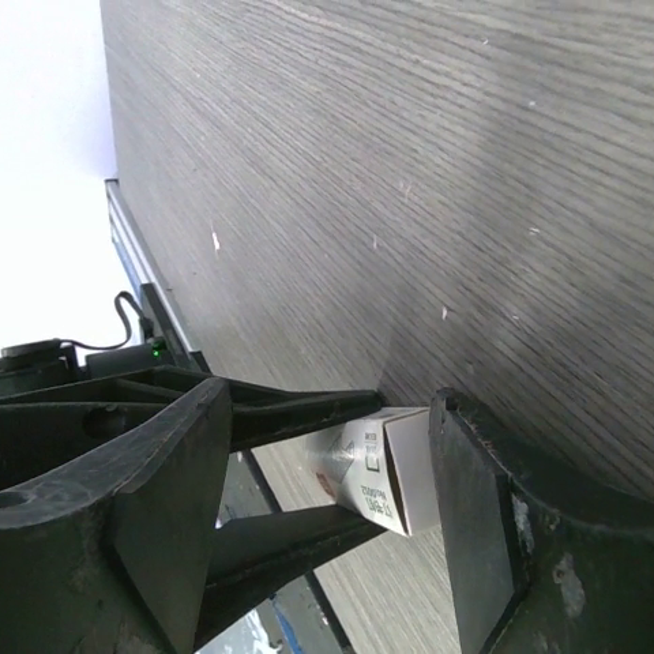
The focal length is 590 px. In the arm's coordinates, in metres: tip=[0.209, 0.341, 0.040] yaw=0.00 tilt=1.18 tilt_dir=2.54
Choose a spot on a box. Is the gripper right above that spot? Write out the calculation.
Box: pixel (371, 463)
Going straight down, the gripper lands at: (327, 395)
Error right in the picture ~ 0.004 m
Error up in the picture ~ -0.021 m
Picture right, in the arm's axes = (cos(yaw), sin(yaw)) = (cos(0.00), sin(0.00)) = (1.000, 0.000)
Picture up, in the arm's axes = (-sin(yaw), cos(yaw)) = (0.000, 1.000)
Move = error right * picture right + error up * picture up = 0.004 * (1.000, 0.000) + (-0.021) * (0.000, 1.000) = (0.004, -0.021) m
Target = tip + move = (0.209, 0.341) + (0.004, -0.021) = (0.213, 0.320) m
Distance to move = sqrt(0.004**2 + (-0.021)**2) = 0.021 m
Lined up (within 0.02 m)? 0.021 >= 0.02, so no
